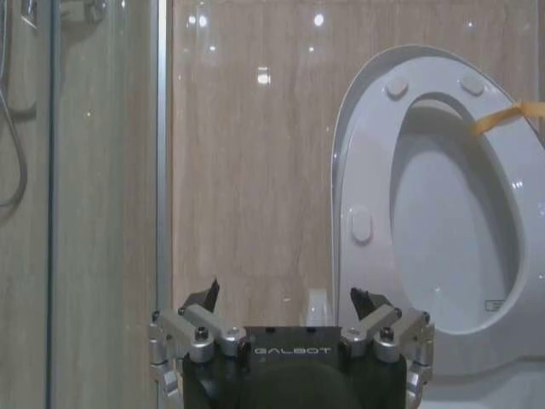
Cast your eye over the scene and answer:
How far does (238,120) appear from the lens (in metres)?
0.786

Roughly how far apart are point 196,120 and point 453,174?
0.627 metres

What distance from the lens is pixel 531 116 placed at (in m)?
0.465

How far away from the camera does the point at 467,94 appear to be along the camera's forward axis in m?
0.477

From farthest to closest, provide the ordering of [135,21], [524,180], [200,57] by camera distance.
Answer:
[200,57]
[135,21]
[524,180]

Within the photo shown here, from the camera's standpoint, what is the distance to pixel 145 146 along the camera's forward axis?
0.676m

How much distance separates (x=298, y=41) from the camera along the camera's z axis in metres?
0.800

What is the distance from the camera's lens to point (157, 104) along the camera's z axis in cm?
73.3

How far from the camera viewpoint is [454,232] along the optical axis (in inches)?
19.16

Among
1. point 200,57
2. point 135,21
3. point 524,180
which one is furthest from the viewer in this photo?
point 200,57

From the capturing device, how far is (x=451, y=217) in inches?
19.36

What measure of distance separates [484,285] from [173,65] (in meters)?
0.822

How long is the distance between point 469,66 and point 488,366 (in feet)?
1.311

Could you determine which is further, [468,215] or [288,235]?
[288,235]

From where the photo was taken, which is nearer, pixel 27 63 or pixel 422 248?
pixel 422 248

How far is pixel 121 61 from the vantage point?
2.147ft

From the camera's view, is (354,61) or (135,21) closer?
(135,21)

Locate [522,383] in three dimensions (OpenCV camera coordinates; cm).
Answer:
(35.7, 18.8, 39.3)

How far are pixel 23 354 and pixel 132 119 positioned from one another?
54.8cm

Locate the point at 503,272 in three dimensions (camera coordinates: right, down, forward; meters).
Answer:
(0.385, 0.080, 0.457)

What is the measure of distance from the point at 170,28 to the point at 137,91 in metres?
0.208

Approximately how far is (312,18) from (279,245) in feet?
1.647

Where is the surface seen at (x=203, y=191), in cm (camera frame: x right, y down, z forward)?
(-19.2, -3.5, 76.6)
